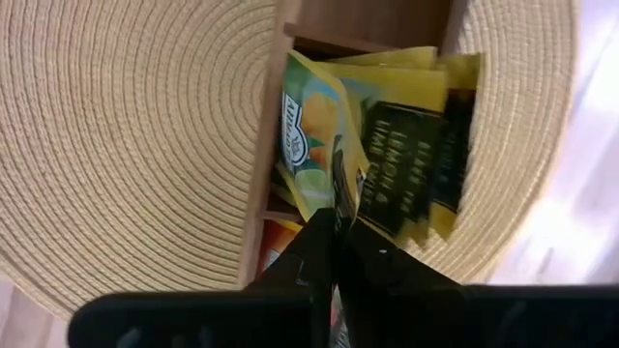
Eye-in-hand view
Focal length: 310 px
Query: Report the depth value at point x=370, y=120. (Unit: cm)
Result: Point x=370, y=120 sits 11.5 cm from the camera.
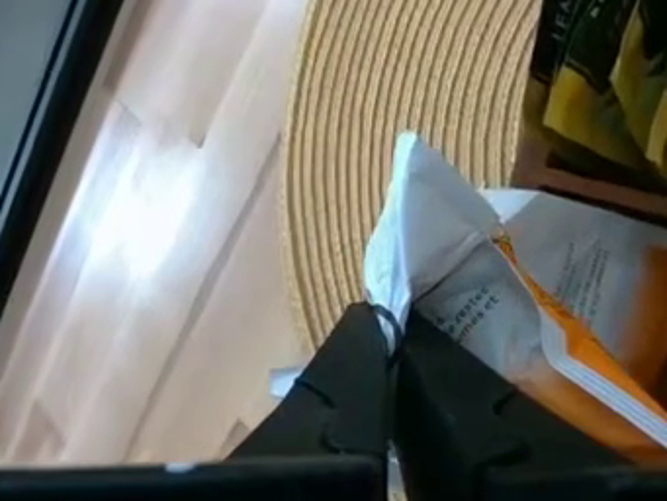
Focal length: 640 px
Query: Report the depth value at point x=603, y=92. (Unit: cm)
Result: Point x=603, y=92 sits 11.5 cm from the camera.
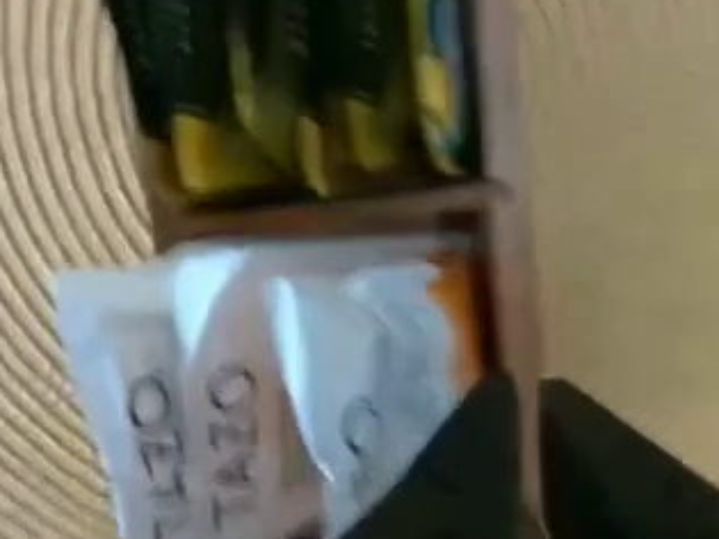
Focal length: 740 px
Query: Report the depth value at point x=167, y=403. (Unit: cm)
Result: Point x=167, y=403 sits 12.5 cm from the camera.
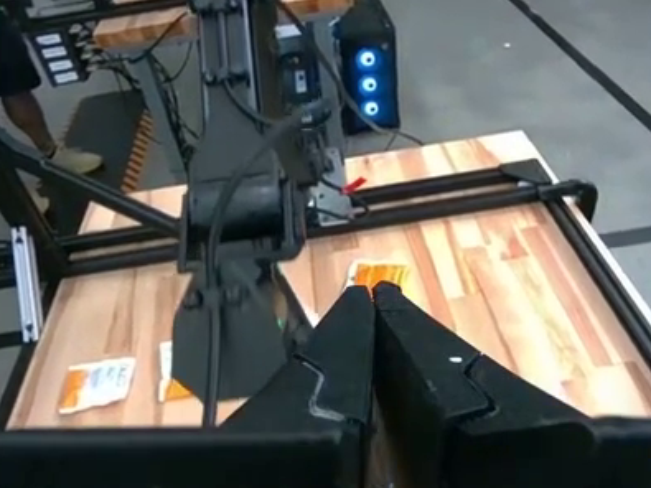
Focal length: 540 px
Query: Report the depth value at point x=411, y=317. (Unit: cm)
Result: Point x=411, y=317 sits 9.0 cm from the camera.
